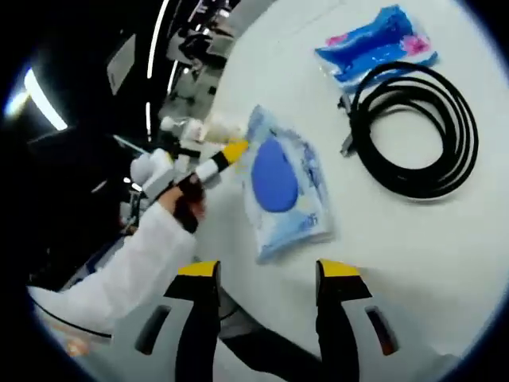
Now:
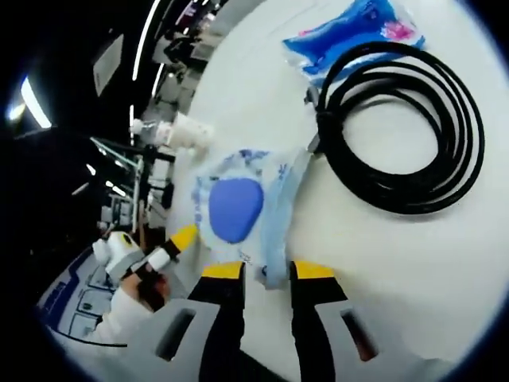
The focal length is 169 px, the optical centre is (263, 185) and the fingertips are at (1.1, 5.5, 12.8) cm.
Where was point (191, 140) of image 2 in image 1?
[225, 136]
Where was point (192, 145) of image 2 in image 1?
[226, 141]
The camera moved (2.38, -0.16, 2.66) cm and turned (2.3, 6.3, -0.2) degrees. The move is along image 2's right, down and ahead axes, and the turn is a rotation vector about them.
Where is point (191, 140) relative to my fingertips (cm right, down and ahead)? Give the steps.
Match in image 1: (225, 136)
Lens distortion: too large to triangulate
Depth by eye ≈ 28.5 cm
Right of the camera ≈ -13.5 cm
Down from the camera ≈ -8.4 cm
Offset = (right, down, depth) - fingertips = (-13.5, -8.4, 28.5) - (1.1, 5.5, 12.8) = (-14.6, -13.9, 15.7) cm
Between the fingers? no
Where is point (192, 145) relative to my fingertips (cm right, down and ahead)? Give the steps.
Match in image 1: (226, 141)
Lens distortion: too large to triangulate
Depth by eye ≈ 29.2 cm
Right of the camera ≈ -13.4 cm
Down from the camera ≈ -7.7 cm
Offset = (right, down, depth) - fingertips = (-13.4, -7.7, 29.2) - (1.1, 5.5, 12.8) = (-14.5, -13.2, 16.4) cm
Between the fingers? no
